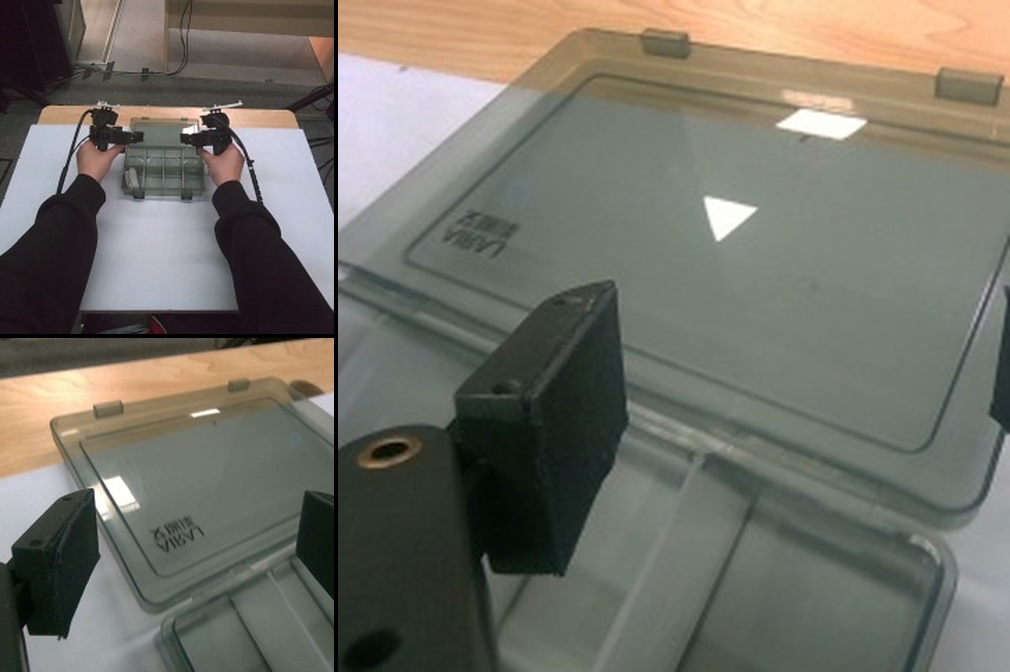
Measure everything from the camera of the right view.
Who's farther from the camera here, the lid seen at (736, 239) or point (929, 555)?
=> The lid seen at (736, 239).
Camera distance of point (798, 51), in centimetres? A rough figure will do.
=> 25 centimetres.
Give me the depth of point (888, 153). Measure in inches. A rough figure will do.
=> 7 inches.
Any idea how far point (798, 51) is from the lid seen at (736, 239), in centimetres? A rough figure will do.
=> 11 centimetres.
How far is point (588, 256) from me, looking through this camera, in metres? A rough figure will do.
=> 0.21 metres.
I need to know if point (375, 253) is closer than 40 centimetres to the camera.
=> Yes.
